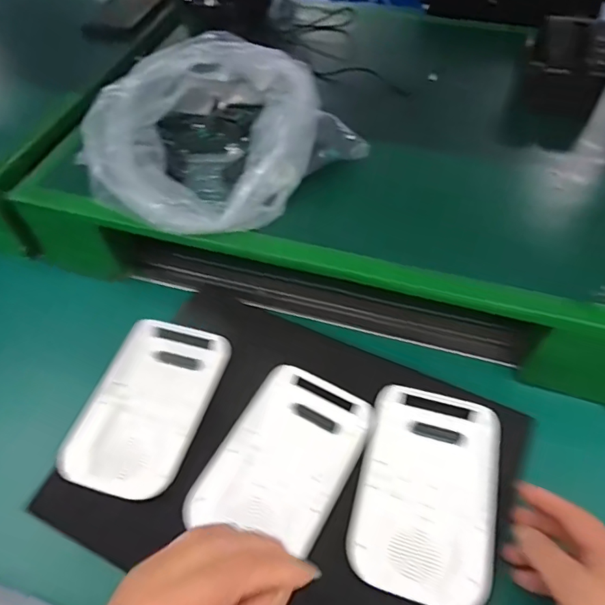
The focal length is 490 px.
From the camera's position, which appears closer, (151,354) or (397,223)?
(151,354)

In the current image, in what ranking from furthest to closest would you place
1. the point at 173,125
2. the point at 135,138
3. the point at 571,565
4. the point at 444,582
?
1. the point at 173,125
2. the point at 135,138
3. the point at 444,582
4. the point at 571,565

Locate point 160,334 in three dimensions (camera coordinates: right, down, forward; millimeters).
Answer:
(-138, 31, 472)

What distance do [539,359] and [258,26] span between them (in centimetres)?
59.8

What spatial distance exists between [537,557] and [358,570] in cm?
12.1

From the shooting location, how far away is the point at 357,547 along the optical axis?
1.158ft

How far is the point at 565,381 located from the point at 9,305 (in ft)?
2.142

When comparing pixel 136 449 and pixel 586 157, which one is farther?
pixel 586 157

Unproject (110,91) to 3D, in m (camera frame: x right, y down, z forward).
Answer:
(-0.160, -0.176, 0.405)

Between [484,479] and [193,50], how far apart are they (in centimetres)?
43.5

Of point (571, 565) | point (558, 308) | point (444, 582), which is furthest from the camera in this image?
point (558, 308)

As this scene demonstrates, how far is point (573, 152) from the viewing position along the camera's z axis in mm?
558

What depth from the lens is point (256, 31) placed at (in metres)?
0.712

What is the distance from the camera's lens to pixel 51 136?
0.538m

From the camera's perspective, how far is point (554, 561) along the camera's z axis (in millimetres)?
314

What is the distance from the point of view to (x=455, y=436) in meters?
0.410

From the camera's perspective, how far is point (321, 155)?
471mm

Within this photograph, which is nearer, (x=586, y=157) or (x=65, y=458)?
(x=65, y=458)

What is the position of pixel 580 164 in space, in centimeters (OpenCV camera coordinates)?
(32.2, -15.9, 56.3)

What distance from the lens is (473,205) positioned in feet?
1.835

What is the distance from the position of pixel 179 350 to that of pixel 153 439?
0.287ft

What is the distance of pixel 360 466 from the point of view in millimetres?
390

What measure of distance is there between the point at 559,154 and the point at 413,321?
10.26 inches
